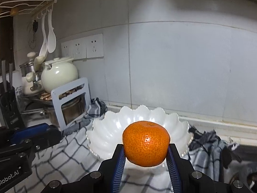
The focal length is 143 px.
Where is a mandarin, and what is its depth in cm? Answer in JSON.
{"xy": [146, 143], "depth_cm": 10.5}
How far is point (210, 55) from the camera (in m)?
0.37
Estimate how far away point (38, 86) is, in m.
0.49
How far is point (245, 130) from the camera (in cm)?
40.3
